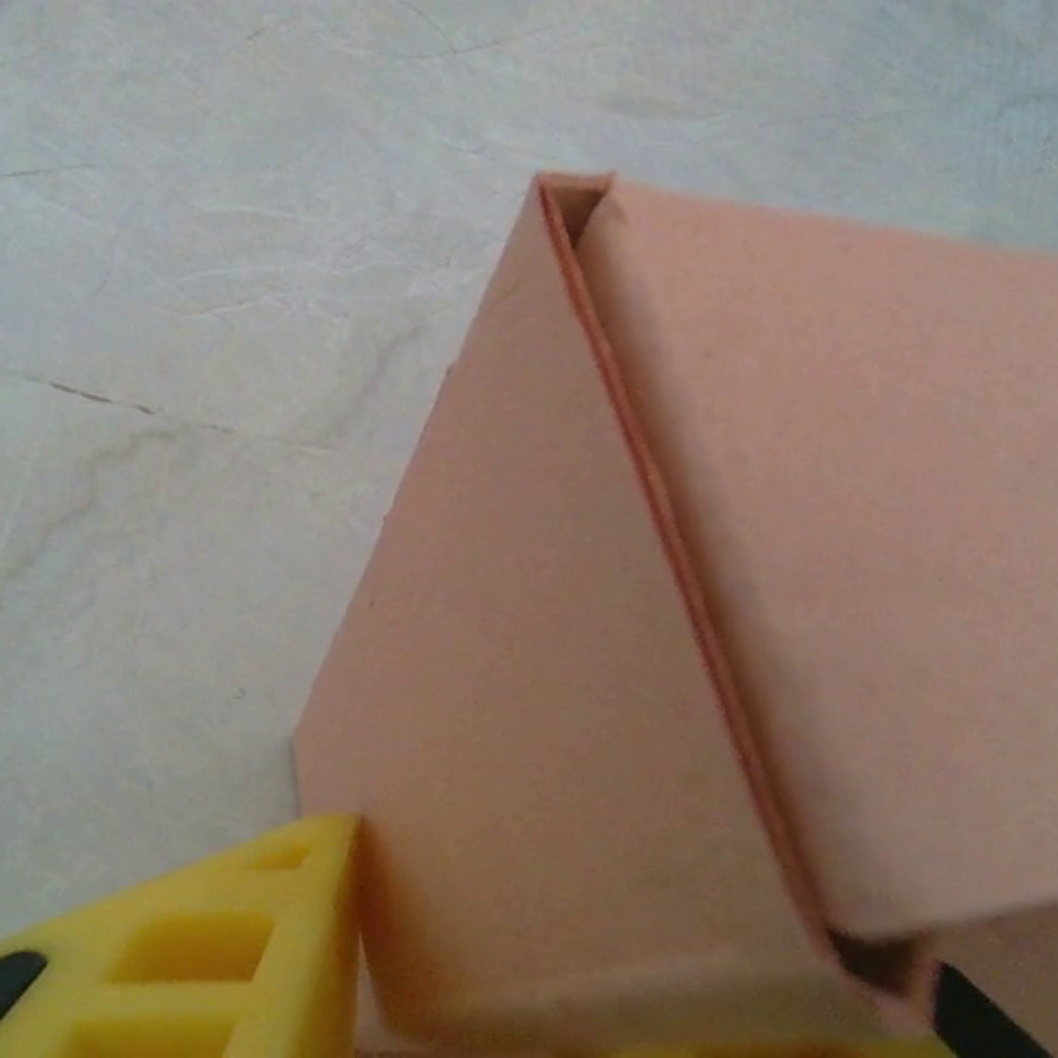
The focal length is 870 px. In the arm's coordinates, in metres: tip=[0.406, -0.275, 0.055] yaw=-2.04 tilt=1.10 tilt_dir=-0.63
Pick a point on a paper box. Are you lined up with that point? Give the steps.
Paper box: pixel (735, 682)
Going straight down, the gripper lands at: (448, 859)
Gap right in the picture ≈ -0.004 m
Gap up in the picture ≈ -0.008 m, ignoring height (the point only appears above the landing spot because of the viewpoint)
Picture right, in the arm's axes = (cos(yaw), sin(yaw)) = (cos(-2.04), sin(-2.04)) = (-0.452, -0.892)
Picture up, in the arm's axes = (-sin(yaw), cos(yaw)) = (0.892, -0.452)
Move = gap right * picture right + gap up * picture up = -0.004 * (-0.452, -0.892) + (-0.008) * (0.892, -0.452) = (-0.005, 0.007) m
New position = tip + move = (0.406, -0.275) + (-0.005, 0.007) = (0.401, -0.268) m
Distance to move = sqrt((-0.005)^2 + 0.007^2) = 0.009 m
Lined up (within 0.02 m)? 0.009 < 0.02, so yes
